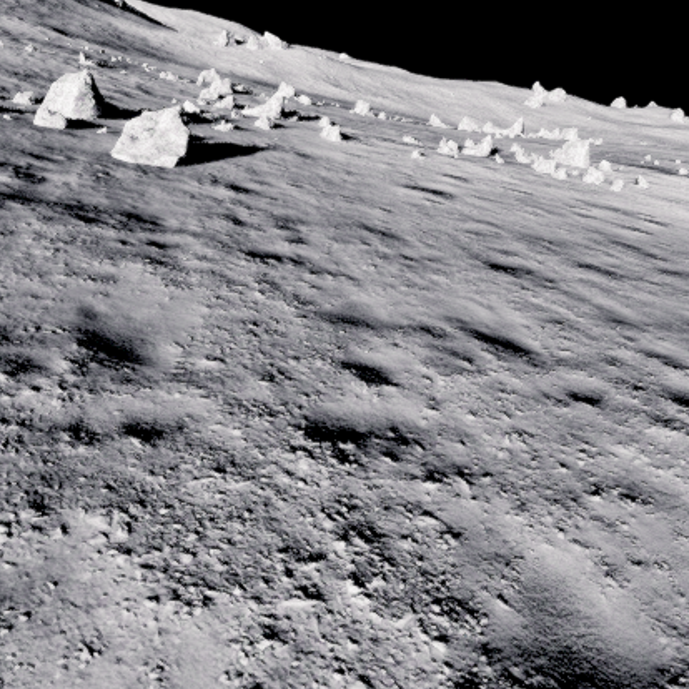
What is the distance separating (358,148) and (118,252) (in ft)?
47.4

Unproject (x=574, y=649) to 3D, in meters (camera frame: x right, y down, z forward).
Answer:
(1.28, 1.65, 3.01)

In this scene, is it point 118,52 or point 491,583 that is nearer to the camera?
point 491,583

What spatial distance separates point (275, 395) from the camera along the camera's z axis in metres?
4.80

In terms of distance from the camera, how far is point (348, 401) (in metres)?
4.84

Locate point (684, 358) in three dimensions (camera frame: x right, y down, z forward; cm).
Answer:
(455, 19, 665)

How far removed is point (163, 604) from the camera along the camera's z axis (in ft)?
9.98

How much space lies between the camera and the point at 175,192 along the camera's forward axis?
10.3m

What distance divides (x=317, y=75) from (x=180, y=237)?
3100 inches

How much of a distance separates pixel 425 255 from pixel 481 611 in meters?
6.63

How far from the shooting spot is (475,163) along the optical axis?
777 inches

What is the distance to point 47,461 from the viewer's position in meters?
3.82

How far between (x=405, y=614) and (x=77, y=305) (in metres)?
4.42

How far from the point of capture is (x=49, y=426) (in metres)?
4.12

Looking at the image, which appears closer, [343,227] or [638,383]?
[638,383]

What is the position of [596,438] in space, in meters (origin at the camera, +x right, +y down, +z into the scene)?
(2.34, 0.86, 4.81)

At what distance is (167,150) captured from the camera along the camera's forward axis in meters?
12.4

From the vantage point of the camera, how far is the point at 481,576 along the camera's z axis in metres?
3.37

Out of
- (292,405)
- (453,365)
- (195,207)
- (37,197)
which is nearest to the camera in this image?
(292,405)

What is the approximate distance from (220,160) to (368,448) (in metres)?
11.4

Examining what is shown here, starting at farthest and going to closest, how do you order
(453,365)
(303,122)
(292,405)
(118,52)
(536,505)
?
(118,52) > (303,122) > (453,365) > (292,405) > (536,505)

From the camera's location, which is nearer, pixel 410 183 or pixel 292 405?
pixel 292 405

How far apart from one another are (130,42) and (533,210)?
72293 millimetres
